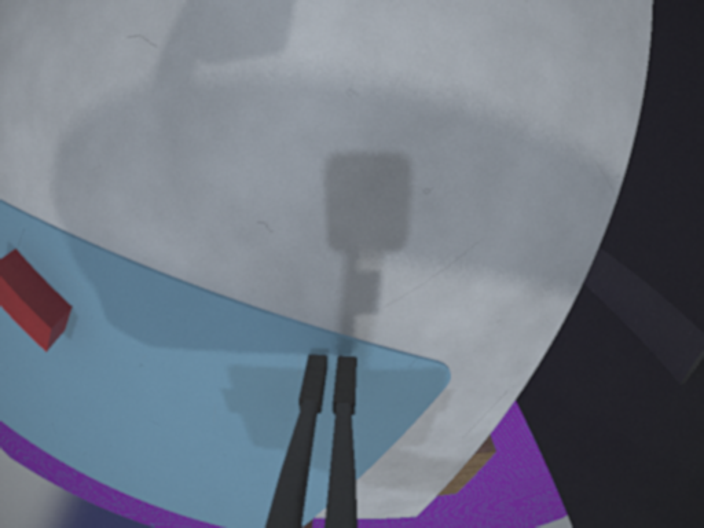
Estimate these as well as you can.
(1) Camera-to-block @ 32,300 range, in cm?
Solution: 10.8 cm
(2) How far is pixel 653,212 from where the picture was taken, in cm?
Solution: 24.6 cm
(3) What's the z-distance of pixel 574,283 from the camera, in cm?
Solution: 13.8 cm
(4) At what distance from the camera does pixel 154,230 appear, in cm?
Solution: 11.6 cm
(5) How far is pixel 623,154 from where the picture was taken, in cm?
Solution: 10.7 cm
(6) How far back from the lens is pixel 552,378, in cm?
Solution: 38.7 cm
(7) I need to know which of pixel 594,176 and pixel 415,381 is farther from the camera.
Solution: pixel 415,381
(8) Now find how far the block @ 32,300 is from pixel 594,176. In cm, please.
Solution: 27.7 cm
